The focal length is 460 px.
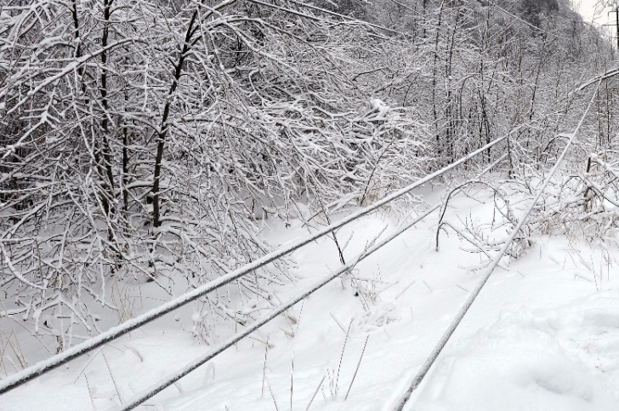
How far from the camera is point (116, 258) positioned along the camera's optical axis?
15.6 feet

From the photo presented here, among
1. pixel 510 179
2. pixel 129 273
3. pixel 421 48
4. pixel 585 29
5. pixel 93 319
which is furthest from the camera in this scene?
pixel 585 29

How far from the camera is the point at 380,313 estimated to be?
3.80 m

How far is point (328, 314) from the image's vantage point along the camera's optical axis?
4.28 metres

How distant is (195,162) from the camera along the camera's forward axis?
463cm

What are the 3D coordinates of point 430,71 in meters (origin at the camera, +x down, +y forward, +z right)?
(-3.22, 10.52, 2.92)

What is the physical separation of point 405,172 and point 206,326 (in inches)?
149

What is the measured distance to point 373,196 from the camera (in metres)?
7.31

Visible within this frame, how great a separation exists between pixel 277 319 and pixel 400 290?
1.16 m

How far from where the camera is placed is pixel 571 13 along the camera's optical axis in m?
36.7

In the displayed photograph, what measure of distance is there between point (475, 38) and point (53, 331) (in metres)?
11.6

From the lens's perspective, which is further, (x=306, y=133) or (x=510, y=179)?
(x=510, y=179)

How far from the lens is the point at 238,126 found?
4.28m

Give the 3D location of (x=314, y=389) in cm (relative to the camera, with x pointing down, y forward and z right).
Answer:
(93, 242, 4)

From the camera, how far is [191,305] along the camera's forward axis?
15.2 ft

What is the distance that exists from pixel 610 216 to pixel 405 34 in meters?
6.99

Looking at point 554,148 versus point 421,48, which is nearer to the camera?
point 554,148

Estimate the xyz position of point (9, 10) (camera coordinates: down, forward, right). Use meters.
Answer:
(-1.69, 4.29, -2.54)

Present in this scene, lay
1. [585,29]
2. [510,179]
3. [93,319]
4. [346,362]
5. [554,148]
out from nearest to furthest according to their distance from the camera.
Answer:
1. [346,362]
2. [93,319]
3. [510,179]
4. [554,148]
5. [585,29]

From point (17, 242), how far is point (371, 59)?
25.0 feet

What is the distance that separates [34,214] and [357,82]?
4381 mm

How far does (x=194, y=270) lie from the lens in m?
4.57
